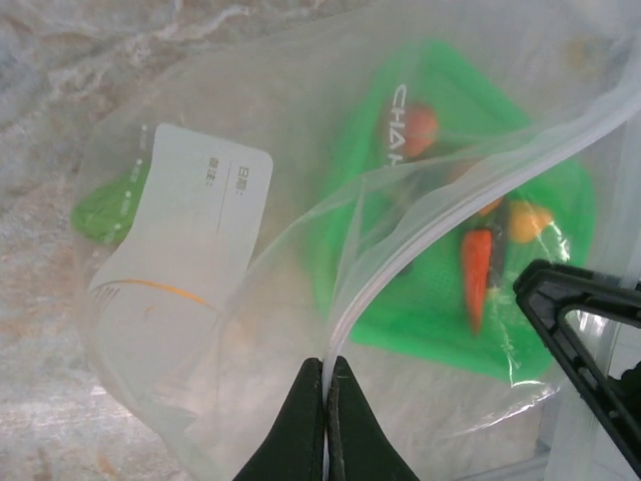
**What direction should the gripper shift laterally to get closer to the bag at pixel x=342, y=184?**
right

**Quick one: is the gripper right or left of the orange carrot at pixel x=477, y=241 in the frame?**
left

